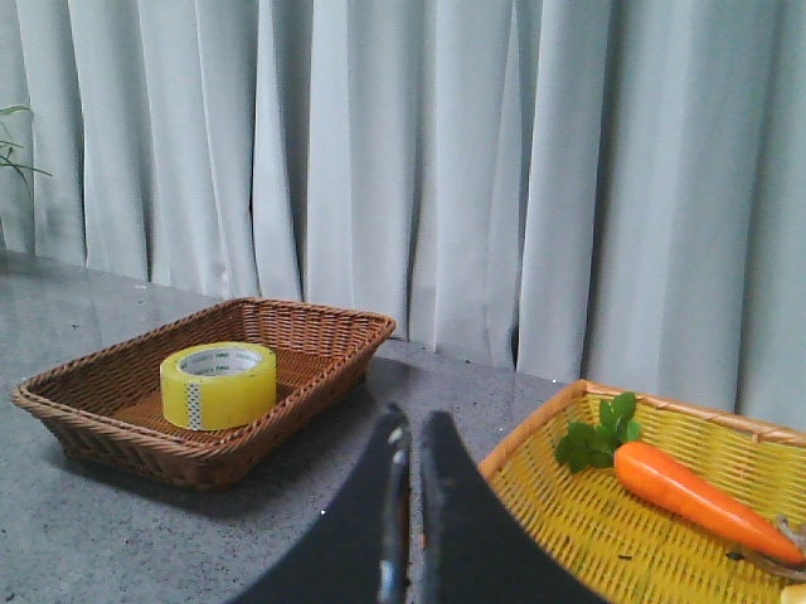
Question: Please check if the tape at x=219, y=384's width goes beyond 0.2 metres.
Answer: no

Question: How far from the camera would you say the tape at x=219, y=384 is? In m, please.
Answer: 0.577 metres

Question: So how far away from us is the yellow basket at x=631, y=550 in this picture? In m, please.
Answer: 0.444 metres

Question: Next, the distance between the brown wicker basket at x=98, y=402 and the yellow basket at x=631, y=550. In m, please.
Answer: 0.506 metres

Question: When you look at this photo, can you tell me which of the two, the brown wicker basket at x=98, y=402 or the orange carrot at x=647, y=471, is positioned farther away from the camera that took it?
Answer: the brown wicker basket

